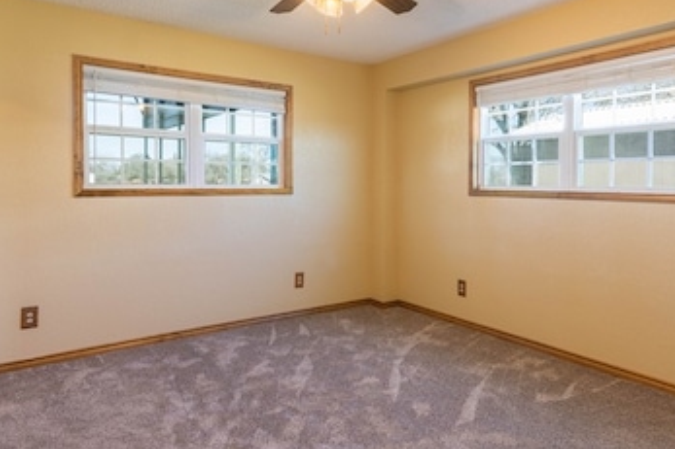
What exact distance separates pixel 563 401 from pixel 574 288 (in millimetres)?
853

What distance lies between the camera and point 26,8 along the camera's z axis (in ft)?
10.3

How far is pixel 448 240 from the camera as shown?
4255mm

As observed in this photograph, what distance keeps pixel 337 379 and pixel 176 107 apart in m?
2.26

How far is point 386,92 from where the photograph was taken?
461 cm

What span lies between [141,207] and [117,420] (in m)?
1.56

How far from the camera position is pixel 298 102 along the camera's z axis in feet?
14.1

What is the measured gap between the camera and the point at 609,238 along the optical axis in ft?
10.1

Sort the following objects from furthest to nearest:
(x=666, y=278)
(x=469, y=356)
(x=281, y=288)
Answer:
(x=281, y=288)
(x=469, y=356)
(x=666, y=278)

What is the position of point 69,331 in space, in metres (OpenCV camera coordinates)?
(-1.74, 0.68, 3.42)

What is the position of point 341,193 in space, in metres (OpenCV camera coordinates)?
(0.05, -0.30, 4.61)

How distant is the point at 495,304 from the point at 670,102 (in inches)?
72.3

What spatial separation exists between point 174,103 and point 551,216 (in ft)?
9.28

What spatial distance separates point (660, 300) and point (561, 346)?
0.75 metres

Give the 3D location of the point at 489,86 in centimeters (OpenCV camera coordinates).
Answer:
(118, -108, 380)

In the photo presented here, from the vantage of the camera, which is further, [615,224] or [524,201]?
[524,201]

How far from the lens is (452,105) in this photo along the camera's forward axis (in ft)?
13.5

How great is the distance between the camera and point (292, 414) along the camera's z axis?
262 cm

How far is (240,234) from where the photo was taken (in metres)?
4.08

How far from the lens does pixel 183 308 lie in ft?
12.7

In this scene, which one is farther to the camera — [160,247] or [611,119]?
[160,247]

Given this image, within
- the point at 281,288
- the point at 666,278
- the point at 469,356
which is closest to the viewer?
the point at 666,278

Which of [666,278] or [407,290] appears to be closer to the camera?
[666,278]
